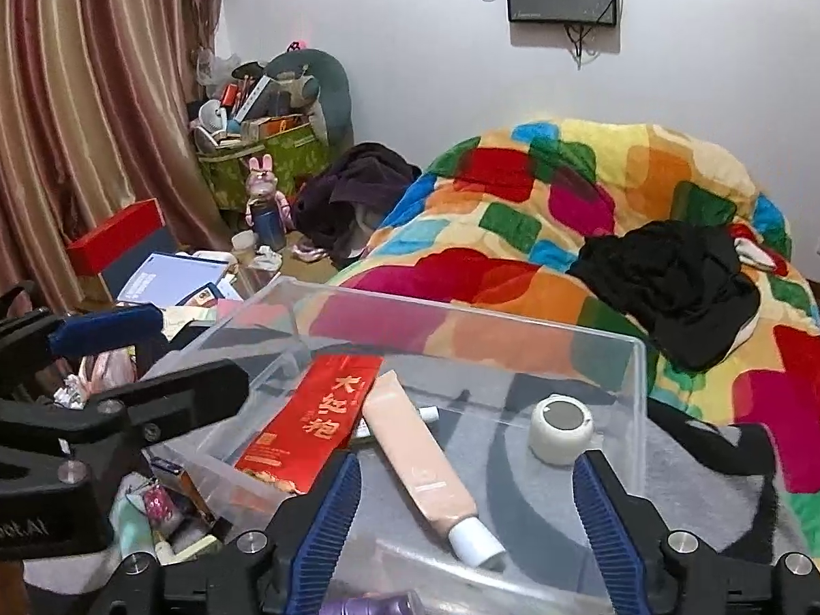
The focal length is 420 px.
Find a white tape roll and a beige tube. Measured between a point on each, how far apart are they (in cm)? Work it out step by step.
White tape roll: at (560, 430), depth ≈ 23.6 cm
Beige tube: at (397, 427), depth ≈ 24.3 cm
Difference in the image plane ≈ 9.4 cm
Depth difference = 24.3 - 23.6 = 0.7 cm
Straight-line distance = √(difference in the image plane² + depth difference²) = √(9.4² + 0.7²) = 9.4 cm
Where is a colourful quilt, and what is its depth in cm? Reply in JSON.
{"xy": [492, 227], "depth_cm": 68.7}
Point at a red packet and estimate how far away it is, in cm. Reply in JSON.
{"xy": [287, 455], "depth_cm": 21.6}
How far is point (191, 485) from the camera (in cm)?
18.8
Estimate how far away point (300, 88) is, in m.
1.471
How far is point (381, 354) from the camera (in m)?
0.302
